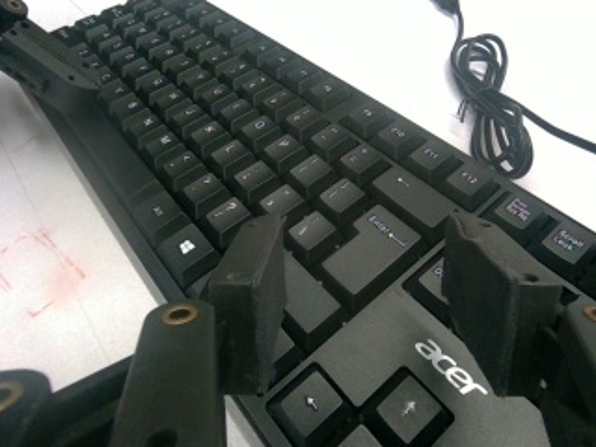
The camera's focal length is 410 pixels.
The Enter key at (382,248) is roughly 2 centimeters across.
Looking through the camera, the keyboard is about 18 centimeters away.
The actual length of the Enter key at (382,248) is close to 4 centimeters.
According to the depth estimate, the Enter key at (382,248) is 14 centimeters from the camera.
